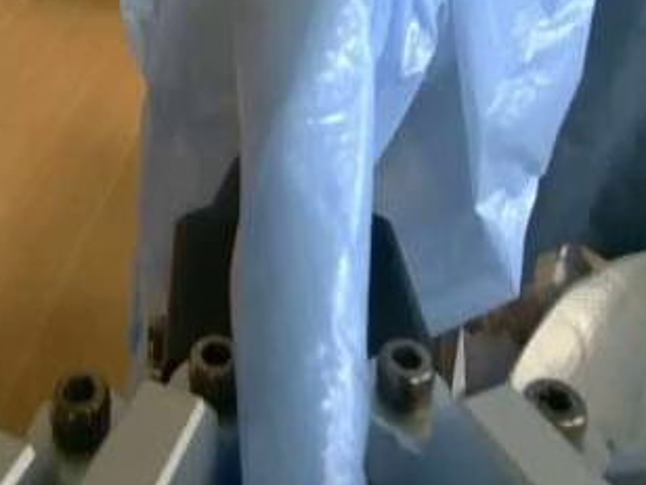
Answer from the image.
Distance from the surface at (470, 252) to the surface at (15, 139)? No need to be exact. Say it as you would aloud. four hundred six millimetres
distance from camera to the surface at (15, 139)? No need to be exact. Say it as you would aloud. four hundred sixty-four millimetres
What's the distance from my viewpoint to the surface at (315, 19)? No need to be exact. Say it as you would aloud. ninety-one millimetres
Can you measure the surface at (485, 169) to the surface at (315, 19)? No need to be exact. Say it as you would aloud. sixty-one millimetres
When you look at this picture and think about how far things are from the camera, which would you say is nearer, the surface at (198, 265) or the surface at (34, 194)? the surface at (198, 265)
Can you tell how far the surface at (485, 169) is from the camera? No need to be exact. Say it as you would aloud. one hundred forty-one millimetres
